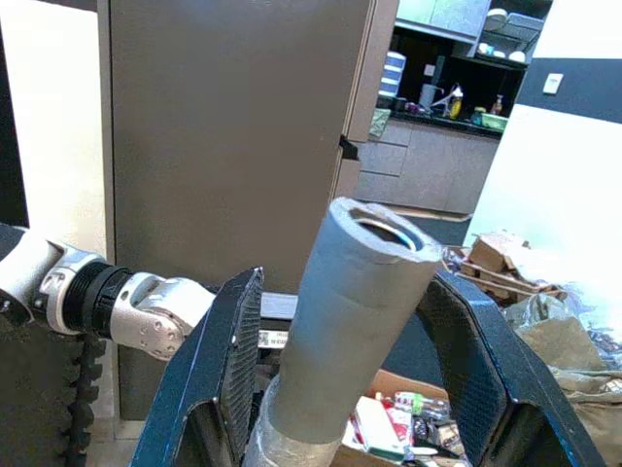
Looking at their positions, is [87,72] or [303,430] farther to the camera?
[87,72]

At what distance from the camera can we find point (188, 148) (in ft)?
2.940

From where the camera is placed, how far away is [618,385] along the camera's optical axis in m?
1.091

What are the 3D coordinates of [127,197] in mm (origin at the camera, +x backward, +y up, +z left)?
(-922, 74, 432)

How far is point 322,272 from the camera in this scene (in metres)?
0.084

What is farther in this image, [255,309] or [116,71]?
[116,71]

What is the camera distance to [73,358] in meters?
0.843

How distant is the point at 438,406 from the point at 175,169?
1043mm

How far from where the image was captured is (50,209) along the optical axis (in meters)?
0.860

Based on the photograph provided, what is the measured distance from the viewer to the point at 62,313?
30.1 cm

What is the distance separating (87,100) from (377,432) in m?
1.100

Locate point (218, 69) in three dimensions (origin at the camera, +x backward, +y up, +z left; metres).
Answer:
(-0.846, 0.343, 0.201)

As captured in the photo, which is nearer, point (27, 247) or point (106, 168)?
point (27, 247)

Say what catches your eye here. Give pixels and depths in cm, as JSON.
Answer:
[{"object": "handle", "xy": [341, 330], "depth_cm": 8.5}]

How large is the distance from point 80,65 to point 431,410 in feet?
4.236

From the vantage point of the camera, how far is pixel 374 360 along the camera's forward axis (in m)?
0.097

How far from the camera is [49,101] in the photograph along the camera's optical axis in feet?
2.551

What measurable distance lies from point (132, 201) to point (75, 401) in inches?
18.22
